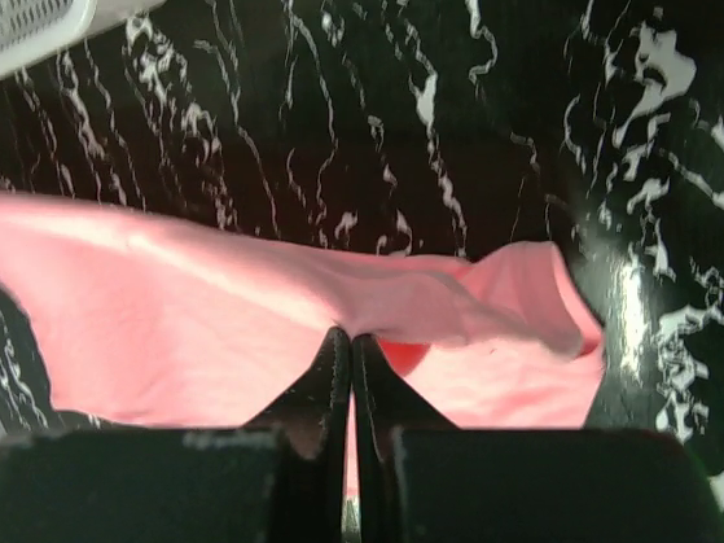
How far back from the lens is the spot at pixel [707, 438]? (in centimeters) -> 30.3
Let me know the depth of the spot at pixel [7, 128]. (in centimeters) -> 50.4
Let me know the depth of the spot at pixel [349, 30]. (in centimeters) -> 31.9
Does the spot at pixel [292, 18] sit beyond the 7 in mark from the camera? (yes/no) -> yes
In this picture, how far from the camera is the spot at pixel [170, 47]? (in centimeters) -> 38.3
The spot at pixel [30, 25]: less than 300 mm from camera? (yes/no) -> no
